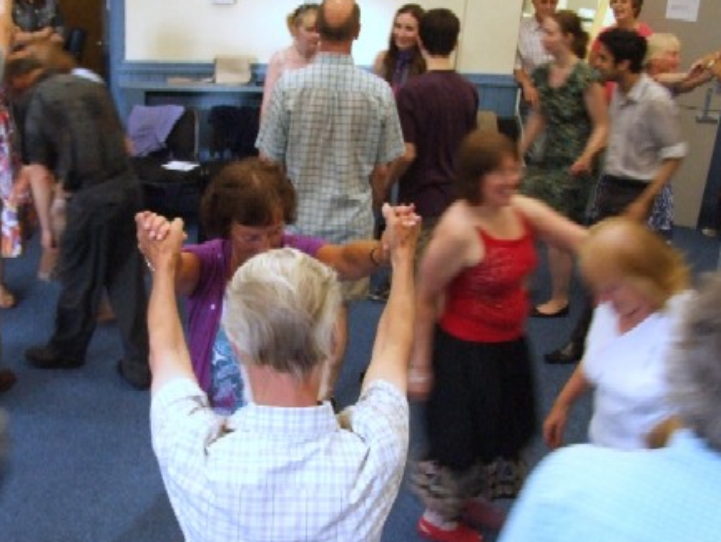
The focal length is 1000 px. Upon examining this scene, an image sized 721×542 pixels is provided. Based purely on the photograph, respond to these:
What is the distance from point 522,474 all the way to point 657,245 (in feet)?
3.31

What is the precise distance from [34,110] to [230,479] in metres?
2.84

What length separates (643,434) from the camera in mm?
2284

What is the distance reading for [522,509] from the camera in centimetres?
125

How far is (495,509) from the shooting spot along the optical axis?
3292mm

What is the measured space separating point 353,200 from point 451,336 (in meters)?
0.98

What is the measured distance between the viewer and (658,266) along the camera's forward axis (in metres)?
2.32

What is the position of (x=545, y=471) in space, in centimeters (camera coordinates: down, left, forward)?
(25, -23, 126)

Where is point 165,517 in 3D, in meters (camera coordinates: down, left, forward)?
(0.80, 0.63, 3.18)

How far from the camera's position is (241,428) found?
4.33 ft

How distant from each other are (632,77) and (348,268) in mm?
2623

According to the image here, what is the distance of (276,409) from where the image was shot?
1.31 meters

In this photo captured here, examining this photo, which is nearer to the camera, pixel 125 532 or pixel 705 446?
pixel 705 446

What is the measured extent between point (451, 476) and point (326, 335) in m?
1.82

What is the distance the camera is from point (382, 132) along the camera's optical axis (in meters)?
3.71

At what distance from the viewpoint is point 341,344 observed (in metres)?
1.69

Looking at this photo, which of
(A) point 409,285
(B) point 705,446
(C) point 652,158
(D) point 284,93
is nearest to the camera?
(B) point 705,446

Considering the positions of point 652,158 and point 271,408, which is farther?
point 652,158

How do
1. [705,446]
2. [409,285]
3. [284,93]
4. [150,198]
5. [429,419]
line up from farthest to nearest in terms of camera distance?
[150,198] → [284,93] → [429,419] → [409,285] → [705,446]

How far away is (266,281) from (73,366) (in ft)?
10.4

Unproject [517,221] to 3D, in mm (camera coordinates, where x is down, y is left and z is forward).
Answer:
(-128, -415, 2777)

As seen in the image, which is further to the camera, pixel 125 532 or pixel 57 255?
pixel 57 255

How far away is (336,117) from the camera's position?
3613 millimetres
